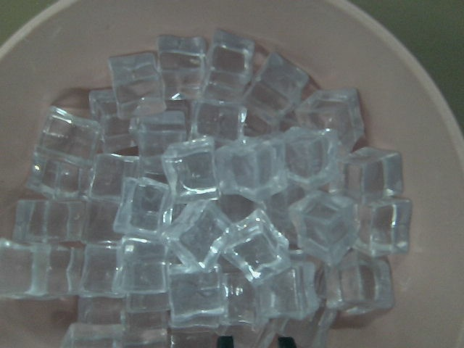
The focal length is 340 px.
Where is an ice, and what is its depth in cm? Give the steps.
Position in the image: (183, 54)
Edge pixels: (181, 37), (181, 98)
Size in the image = 98 − 37 = 61 px
True size ≈ 2.7 cm
Depth = focal length × true size ÷ size in the image = 340 × 2.7 ÷ 61 = 15.0 cm
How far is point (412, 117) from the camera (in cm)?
12.7
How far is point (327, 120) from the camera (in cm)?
15.0
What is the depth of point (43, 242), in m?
0.15
